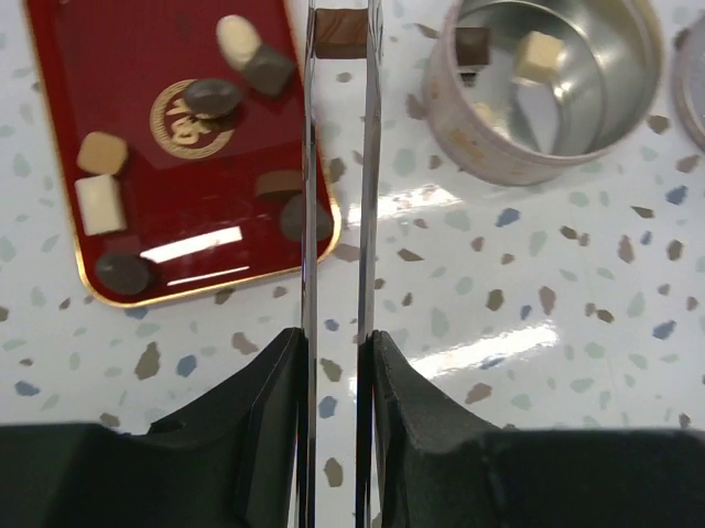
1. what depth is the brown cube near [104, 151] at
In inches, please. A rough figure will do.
around 11 in
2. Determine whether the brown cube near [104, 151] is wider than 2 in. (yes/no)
no
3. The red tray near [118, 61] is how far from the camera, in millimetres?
around 292 mm
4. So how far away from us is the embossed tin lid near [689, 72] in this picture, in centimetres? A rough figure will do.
around 32 cm
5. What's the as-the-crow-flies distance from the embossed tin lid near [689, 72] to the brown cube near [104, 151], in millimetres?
around 426 mm
